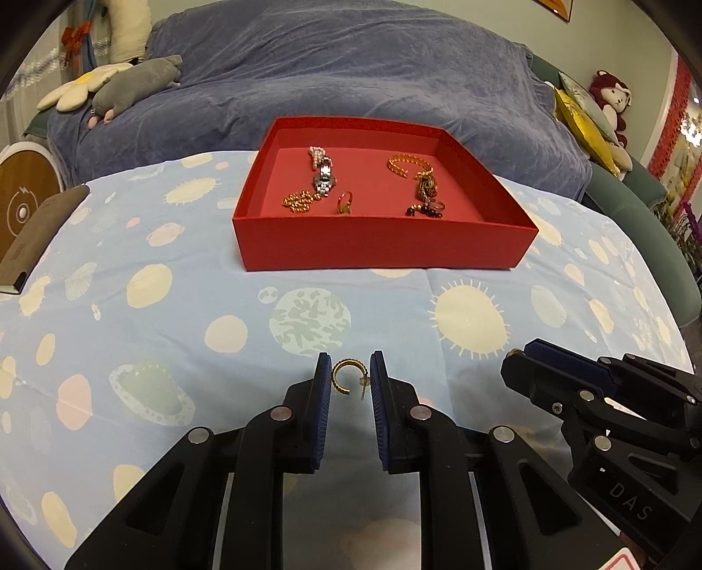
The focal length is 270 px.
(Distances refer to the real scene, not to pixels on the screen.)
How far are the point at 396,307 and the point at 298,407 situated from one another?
4.61 inches

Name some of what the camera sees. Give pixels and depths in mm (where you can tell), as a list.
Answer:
- gold chain (301, 201)
- brown case (35, 237)
- red box (382, 246): 188 mm
- gold hoop earring (347, 377)
- ring (345, 204)
- silver watch (324, 178): 267 mm

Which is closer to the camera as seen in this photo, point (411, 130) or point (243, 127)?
point (411, 130)

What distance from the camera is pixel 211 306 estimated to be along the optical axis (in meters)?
0.169

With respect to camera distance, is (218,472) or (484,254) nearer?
(218,472)

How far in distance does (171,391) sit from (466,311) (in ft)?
0.686

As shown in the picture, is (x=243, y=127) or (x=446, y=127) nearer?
(x=243, y=127)

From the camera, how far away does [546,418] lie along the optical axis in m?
0.141

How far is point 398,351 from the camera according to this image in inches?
6.56

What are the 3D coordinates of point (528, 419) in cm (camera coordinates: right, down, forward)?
(11.9, 8.4, 14.1)

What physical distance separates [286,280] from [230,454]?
139 millimetres

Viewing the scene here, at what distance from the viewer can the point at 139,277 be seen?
0.174 m

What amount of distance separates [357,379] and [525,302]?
0.544ft

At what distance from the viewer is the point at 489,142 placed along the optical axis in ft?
2.272

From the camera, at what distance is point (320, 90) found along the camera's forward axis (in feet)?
2.016

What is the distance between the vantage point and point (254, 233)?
0.539 ft

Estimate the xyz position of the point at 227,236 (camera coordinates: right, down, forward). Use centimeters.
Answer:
(-10.8, -5.0, 21.3)

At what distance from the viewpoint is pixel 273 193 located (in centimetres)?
25.8
